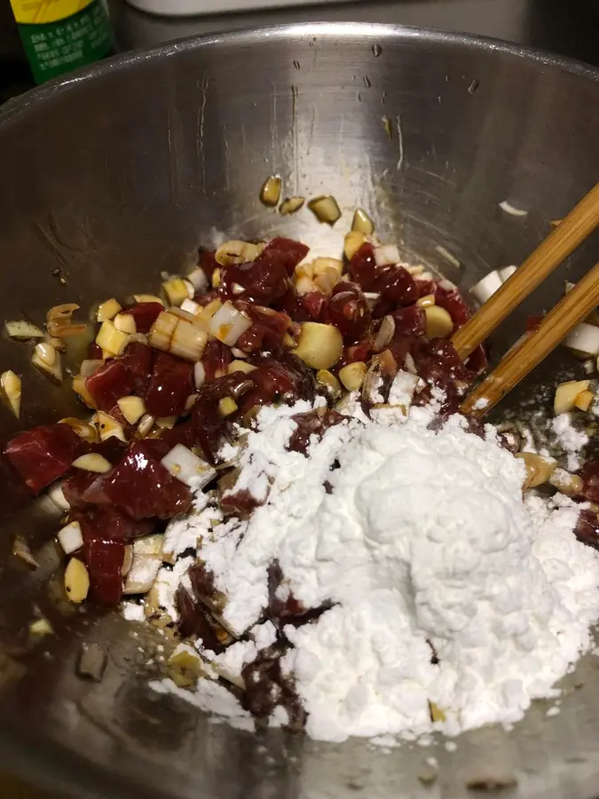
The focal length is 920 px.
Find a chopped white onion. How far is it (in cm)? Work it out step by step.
Position in the image: (144, 564)
Edges: (134, 593), (156, 533)
Apparent size = sqrt((156 - 134)**2 + (593 - 533)**2) = 64 px
Actual size ~ 1.7 cm
Depth = focal length * actual size / apparent size = 920 * 1.7 / 64 = 24.4 cm
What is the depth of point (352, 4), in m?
0.323
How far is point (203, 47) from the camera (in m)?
0.268
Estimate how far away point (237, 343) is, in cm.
27.4
